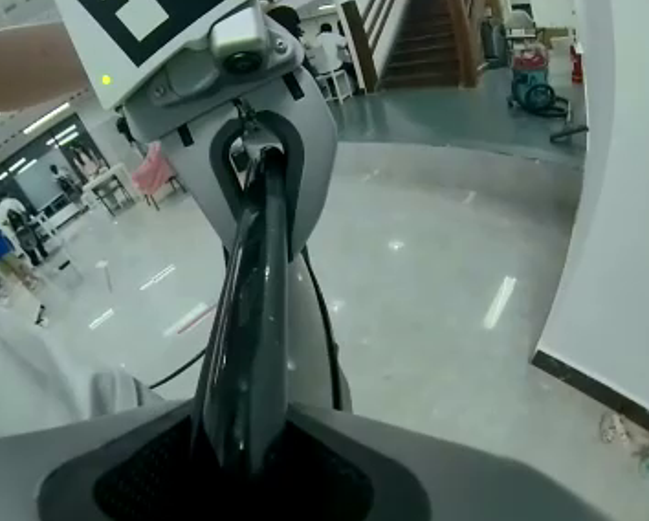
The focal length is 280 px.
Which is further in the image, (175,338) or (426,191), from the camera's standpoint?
(426,191)

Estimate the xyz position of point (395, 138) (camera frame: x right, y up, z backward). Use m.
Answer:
(0.590, 0.955, -2.174)

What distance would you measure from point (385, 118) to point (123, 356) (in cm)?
303.5

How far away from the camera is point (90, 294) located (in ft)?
6.833

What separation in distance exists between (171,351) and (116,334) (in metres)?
0.622

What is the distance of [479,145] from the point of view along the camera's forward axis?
68.99 inches

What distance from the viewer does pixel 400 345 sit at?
117.3 centimetres

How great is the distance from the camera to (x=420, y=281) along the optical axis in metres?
1.415

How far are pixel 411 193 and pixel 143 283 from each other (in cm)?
225.6

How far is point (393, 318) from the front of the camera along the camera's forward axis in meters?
1.289

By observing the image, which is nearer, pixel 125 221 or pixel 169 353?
pixel 169 353

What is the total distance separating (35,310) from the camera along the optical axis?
1.901 meters

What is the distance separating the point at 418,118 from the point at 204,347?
2.550 meters

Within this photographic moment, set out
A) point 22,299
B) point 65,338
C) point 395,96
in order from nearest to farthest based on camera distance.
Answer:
point 65,338, point 22,299, point 395,96

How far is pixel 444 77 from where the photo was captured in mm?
3167

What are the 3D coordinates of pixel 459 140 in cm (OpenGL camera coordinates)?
(97.1, 81.8, -187.7)

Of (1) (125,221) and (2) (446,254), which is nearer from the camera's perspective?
(2) (446,254)

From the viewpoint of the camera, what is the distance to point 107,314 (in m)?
1.758

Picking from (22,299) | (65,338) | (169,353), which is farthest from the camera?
(22,299)

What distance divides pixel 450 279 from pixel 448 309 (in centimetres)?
18.1

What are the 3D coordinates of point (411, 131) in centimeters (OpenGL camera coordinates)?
(74.6, 103.8, -221.9)

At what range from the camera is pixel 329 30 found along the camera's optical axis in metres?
3.460

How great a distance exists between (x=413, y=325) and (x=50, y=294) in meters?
3.891
